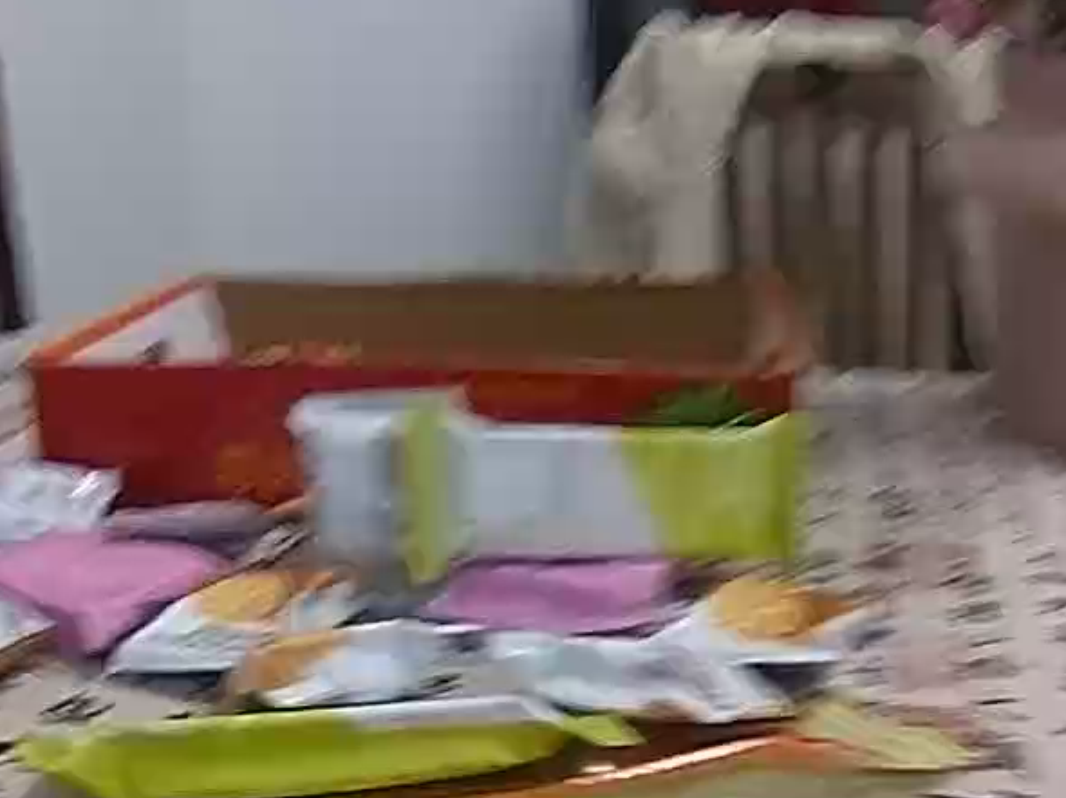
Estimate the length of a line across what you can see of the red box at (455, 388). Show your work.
Physical size ≈ 31.6 cm
Edges: (31, 391), (796, 386)
Size in the image = sqrt((796 - 31)^2 + (391 - 386)^2) = 765 px
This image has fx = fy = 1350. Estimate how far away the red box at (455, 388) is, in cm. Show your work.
Depth = focal length * physical size / size in the image = 1350 * 31.6 / 765 = 55.8 cm
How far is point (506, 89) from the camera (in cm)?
199.8
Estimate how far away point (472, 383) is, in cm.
51.8
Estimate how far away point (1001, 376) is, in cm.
63.5
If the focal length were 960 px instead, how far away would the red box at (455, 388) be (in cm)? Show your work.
Depth = focal length * physical size / size in the image = 960 * 31.6 / 765 = 39.7 cm
